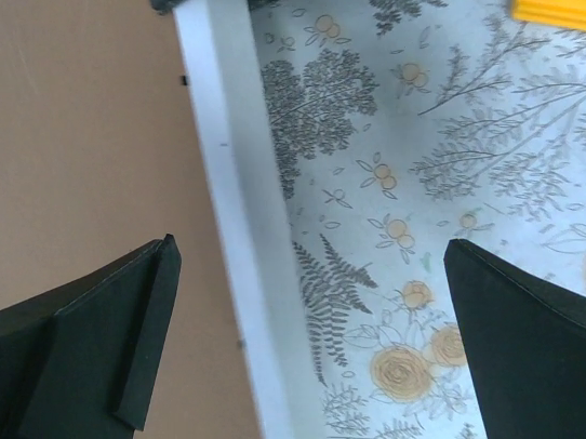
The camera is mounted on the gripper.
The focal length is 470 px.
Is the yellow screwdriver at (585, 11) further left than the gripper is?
No
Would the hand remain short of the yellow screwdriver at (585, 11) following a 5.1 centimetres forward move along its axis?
Yes
